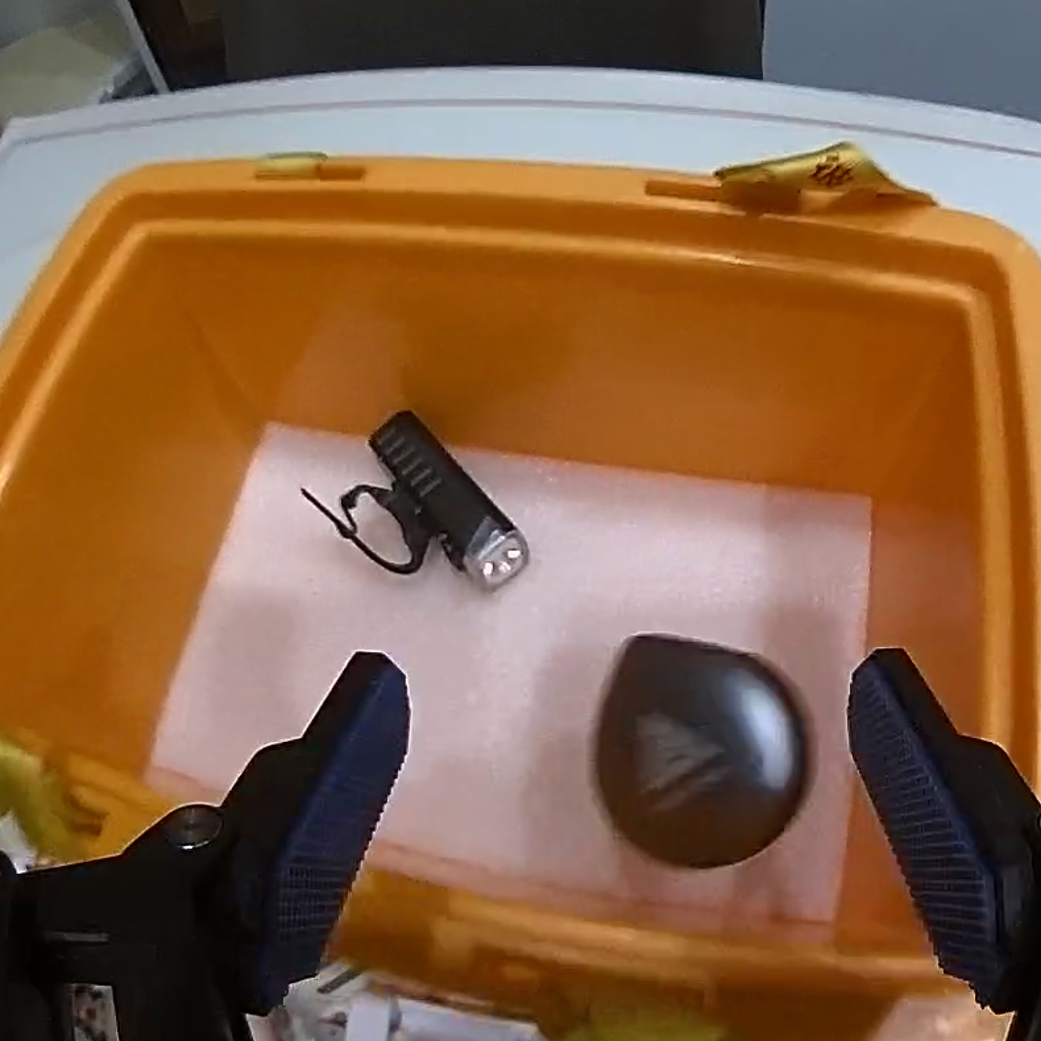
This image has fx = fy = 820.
Sliding the orange bin at [1025, 501] straight sideways out of the frame, which way is the longer trip, right or left?
=> left
If the camera had to face the dark egg-shaped case at [703, 751] squarely, which way would it rotate, right or left?
=> right
Suppose the robot wants the dark egg-shaped case at [703, 751] to leave its view as fast as possible. Should it rotate the camera left or right?
=> left
